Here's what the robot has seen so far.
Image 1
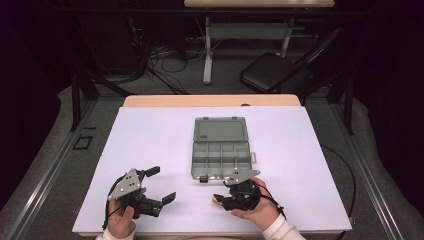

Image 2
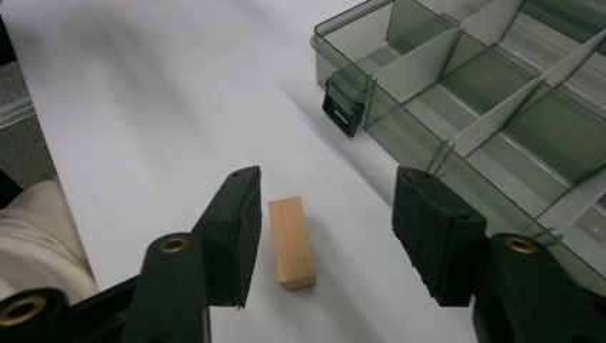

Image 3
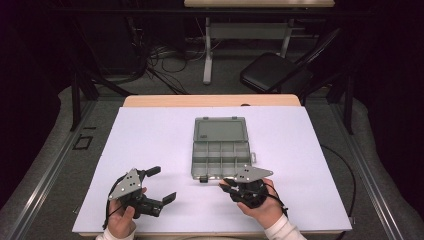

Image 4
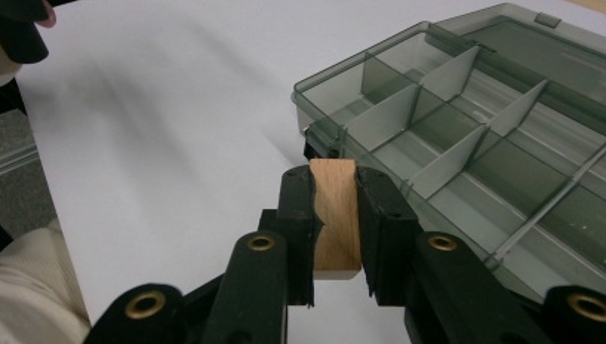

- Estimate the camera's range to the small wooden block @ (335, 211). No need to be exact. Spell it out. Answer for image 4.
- Nine centimetres
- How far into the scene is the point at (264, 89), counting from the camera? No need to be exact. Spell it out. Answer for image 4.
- Twenty-seven centimetres
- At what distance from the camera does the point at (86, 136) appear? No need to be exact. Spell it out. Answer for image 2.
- Nineteen centimetres
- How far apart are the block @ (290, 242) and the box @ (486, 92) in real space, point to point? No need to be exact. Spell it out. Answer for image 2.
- Fourteen centimetres
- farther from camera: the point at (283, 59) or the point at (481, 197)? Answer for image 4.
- The point at (283, 59)
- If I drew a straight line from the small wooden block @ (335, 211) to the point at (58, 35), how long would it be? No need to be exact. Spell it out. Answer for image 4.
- Forty centimetres
